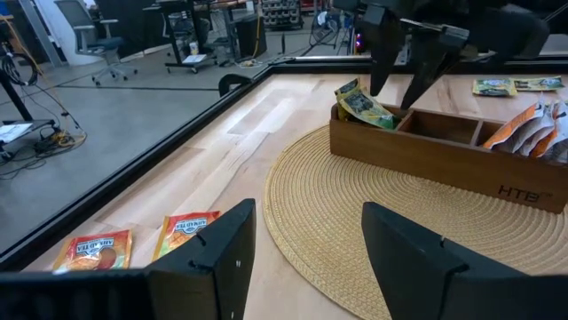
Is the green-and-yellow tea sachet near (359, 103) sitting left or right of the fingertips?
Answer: right
